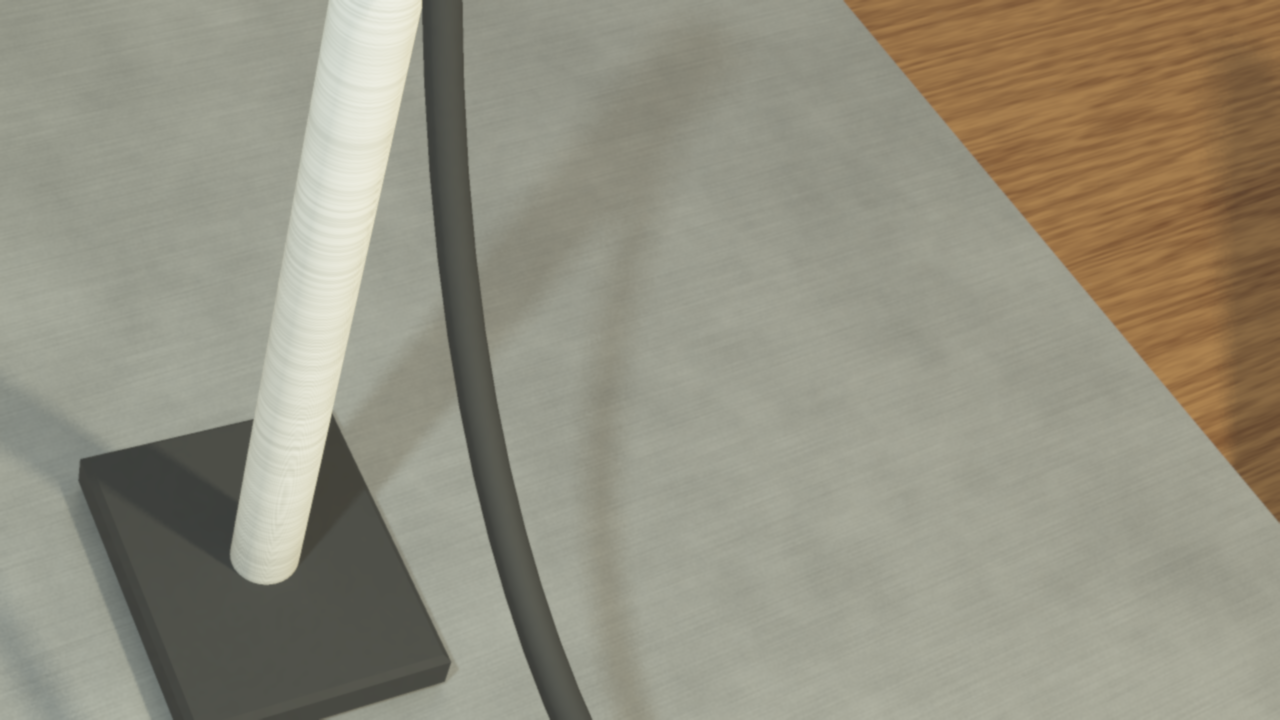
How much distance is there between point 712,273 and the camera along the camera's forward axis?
0.769 metres

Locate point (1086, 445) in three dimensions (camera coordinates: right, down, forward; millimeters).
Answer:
(155, 30, 761)

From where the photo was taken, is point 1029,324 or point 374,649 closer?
point 374,649

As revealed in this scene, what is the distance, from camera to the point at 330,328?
0.543m

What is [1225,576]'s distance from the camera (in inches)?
29.06

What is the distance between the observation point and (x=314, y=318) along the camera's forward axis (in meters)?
0.538

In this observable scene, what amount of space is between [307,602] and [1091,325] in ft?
1.059

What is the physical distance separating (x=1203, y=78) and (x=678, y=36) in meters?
1.735

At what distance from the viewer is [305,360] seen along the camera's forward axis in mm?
551

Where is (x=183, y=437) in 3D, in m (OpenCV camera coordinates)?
(-0.136, 0.023, 0.653)

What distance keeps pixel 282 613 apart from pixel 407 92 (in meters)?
0.238

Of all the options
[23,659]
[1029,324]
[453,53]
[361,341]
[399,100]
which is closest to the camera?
[453,53]

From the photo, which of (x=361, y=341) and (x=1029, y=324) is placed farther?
(x=1029, y=324)

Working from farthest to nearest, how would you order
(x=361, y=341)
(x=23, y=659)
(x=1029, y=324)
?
(x=1029, y=324) → (x=361, y=341) → (x=23, y=659)

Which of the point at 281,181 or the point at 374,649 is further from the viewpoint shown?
the point at 281,181

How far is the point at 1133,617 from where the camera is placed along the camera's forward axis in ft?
2.353

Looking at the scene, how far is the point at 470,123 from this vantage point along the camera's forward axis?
0.787 metres

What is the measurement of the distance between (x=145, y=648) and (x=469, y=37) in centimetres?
29.2

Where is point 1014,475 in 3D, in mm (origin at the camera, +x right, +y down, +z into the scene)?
(127, 39, 744)

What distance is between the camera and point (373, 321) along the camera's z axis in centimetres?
71.8

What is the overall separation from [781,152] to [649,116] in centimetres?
5.1

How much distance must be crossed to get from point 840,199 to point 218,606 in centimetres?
30.0

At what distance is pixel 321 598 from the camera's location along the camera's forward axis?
2.063 ft
